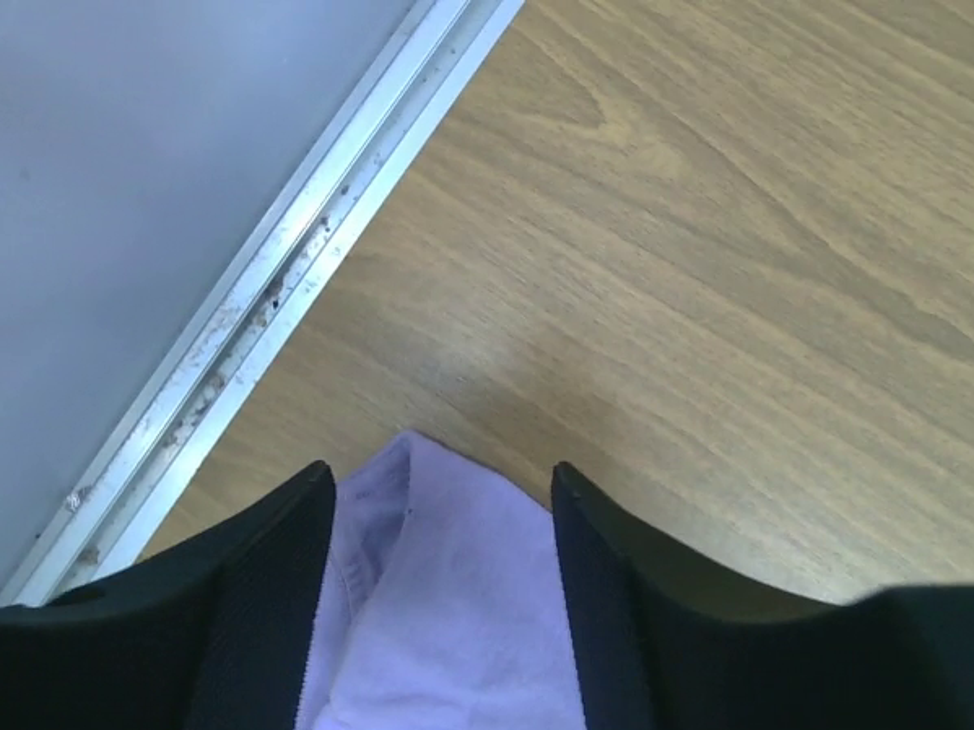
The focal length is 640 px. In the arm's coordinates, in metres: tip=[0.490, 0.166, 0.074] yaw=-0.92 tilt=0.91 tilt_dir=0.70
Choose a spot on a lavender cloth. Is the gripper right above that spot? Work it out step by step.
Lavender cloth: at (441, 675)
Spot straight below the gripper: (456, 462)
Gap right in the picture ≈ -0.006 m
Gap up in the picture ≈ -0.069 m
Picture right, in the arm's axes = (cos(yaw), sin(yaw)) = (cos(-0.92), sin(-0.92)) = (0.606, -0.796)
Picture up, in the arm's axes = (-sin(yaw), cos(yaw)) = (0.796, 0.606)
Move = gap right × picture right + gap up × picture up = -0.006 × (0.606, -0.796) + (-0.069) × (0.796, 0.606) = (-0.059, -0.037) m
Goal = tip + move = (0.490, 0.166) + (-0.059, -0.037) = (0.431, 0.129) m
Length of the move = √((-0.059)² + (-0.037)²) = 0.070 m
Lined up (within 0.02 m)? 0.070 ≥ 0.02, so no
